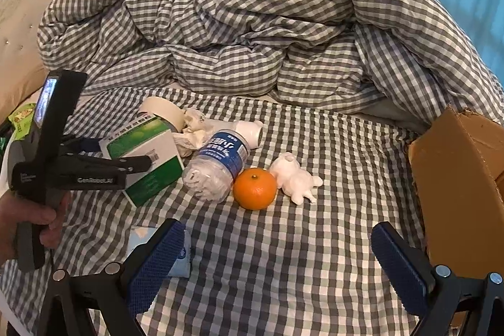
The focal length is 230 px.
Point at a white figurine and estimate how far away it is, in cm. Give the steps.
Location: (295, 179)
Edges: (273, 161), (314, 196)
Span in the image = √((314 - 273)² + (196 - 161)²) = 54 px
True span ≈ 7.2 cm
Distance from the camera = focal length · true span / span in the image = 230 · 7.2 / 54 = 30.7 cm
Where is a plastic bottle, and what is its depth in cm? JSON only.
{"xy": [220, 162], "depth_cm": 26.6}
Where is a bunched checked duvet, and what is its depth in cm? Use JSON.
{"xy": [260, 20], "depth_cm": 37.4}
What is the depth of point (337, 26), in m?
0.390
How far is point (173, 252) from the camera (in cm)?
9.1
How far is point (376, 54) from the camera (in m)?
0.347
